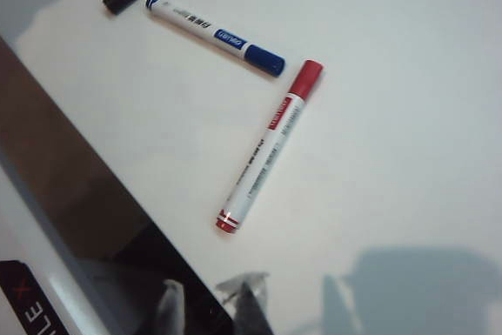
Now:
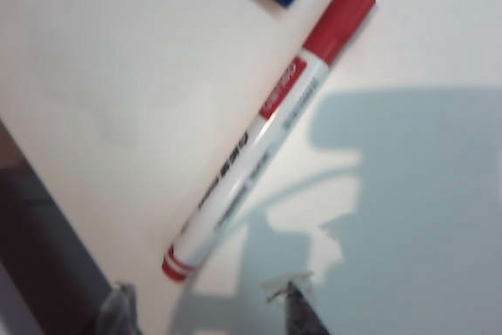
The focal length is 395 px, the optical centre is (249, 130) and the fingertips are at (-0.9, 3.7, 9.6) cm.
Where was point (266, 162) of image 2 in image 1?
[275, 153]
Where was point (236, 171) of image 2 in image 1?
[258, 160]
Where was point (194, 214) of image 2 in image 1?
[235, 188]
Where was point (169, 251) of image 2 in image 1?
[220, 213]
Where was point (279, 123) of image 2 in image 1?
[280, 131]
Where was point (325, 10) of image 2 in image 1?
[298, 74]
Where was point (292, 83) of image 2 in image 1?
[285, 110]
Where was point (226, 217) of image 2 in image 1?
[254, 188]
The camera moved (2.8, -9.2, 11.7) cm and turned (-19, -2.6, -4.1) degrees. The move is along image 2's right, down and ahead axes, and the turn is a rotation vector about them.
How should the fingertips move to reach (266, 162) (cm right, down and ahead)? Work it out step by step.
Match in image 1: (275, 153)
Lens distortion: small
With the camera's turn undone = (275, 153) rotated by (19, 2.6, 4.1) degrees = (298, 22)
Shift in y = 22 - 162 = -140 px
Pixels from centre = 22 - 130 = -108 px
Depth = (focal length × move down - pixels from centre × move ahead) / shift = (395 × (-9.2) - (-108) × 11.7) / (-140) = (-3634 - (-1263.6)) / (-140) = -2370.4 / (-140) = 16.9 cm
Right of the camera = (x - centre x) × depth / focal length = (266 - 249) × 16.9 / 395 = 0.7 cm
Down from the camera = (y - centre y) × depth / focal length = (162 - 130) × 16.9 / 395 = 1.4 cm
Offset = (right, down, depth) - fingertips = (0.7, 1.4, 16.9) - (-0.9, 3.7, 9.6) = (1.6, -2.3, 7.3) cm
Would closing now pinch that exact spot? no
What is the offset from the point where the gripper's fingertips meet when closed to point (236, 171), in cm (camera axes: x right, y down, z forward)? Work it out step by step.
Match in image 1: (258, 160)
Lens distortion: small
With the camera's turn undone = (258, 160) rotated by (19, 2.6, 4.1) degrees = (279, 28)
Shift in y = 28 - 171 = -143 px
Pixels from centre = 28 - 130 = -102 px
Depth = (focal length × move down - pixels from centre × move ahead) / shift = (395 × (-9.2) - (-102) × 11.7) / (-143) = (-3634 - (-1193.4)) / (-143) = -2440.6 / (-143) = 17.1 cm
Right of the camera = (x - centre x) × depth / focal length = (236 - 249) × 17.1 / 395 = -0.6 cm
Down from the camera = (y - centre y) × depth / focal length = (171 - 130) × 17.1 / 395 = 1.8 cm
Offset = (right, down, depth) - fingertips = (-0.6, 1.8, 17.1) - (-0.9, 3.7, 9.6) = (0.3, -1.9, 7.5) cm
Would closing now pinch that exact spot? no
